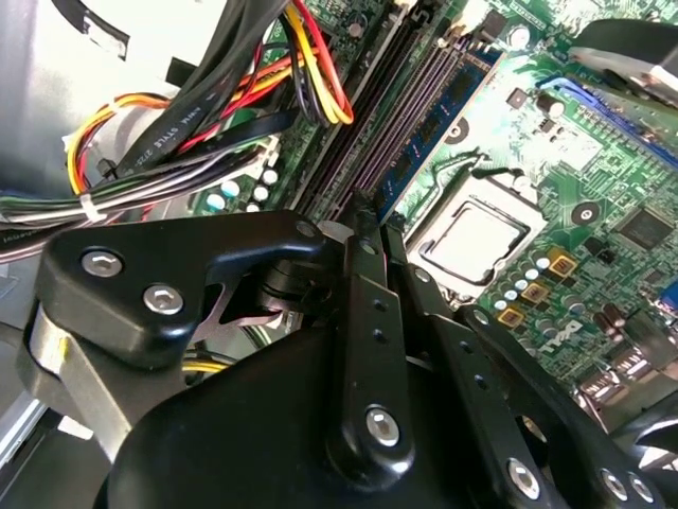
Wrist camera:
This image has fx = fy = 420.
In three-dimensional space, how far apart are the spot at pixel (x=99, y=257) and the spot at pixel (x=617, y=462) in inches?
about 4.2 inches
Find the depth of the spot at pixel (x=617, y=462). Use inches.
about 3.2 inches
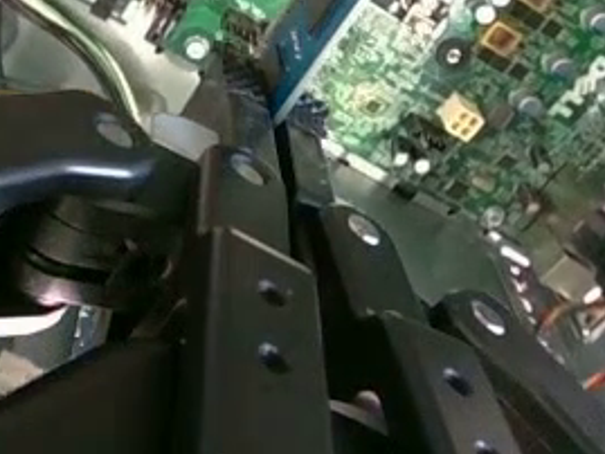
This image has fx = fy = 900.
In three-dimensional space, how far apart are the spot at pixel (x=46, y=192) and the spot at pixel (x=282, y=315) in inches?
about 1.2 inches
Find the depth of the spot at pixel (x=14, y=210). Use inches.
about 4.1 inches
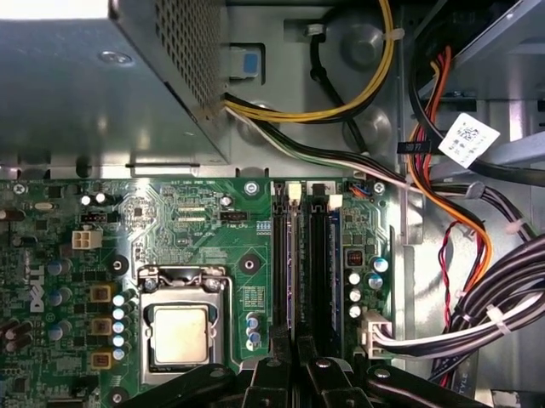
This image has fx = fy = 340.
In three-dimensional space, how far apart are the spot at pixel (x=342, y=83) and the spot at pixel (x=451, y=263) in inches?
about 5.1 inches
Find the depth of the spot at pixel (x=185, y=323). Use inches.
about 7.2 inches
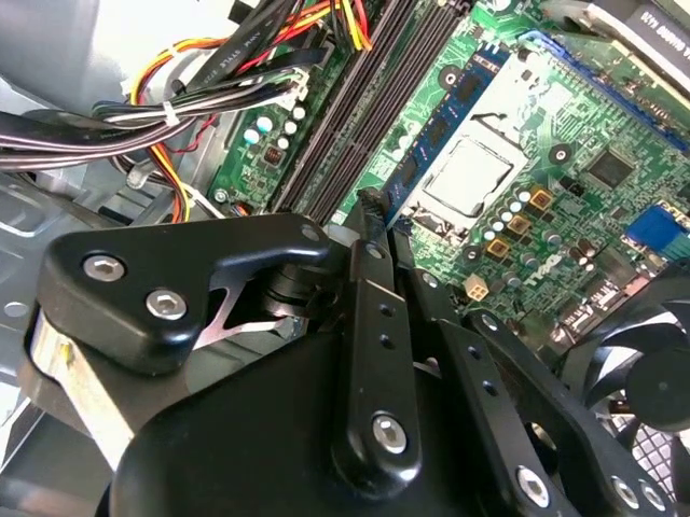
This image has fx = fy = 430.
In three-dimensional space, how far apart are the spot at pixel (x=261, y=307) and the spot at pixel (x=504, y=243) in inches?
about 7.2 inches
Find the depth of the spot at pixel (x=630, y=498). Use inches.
about 3.0 inches
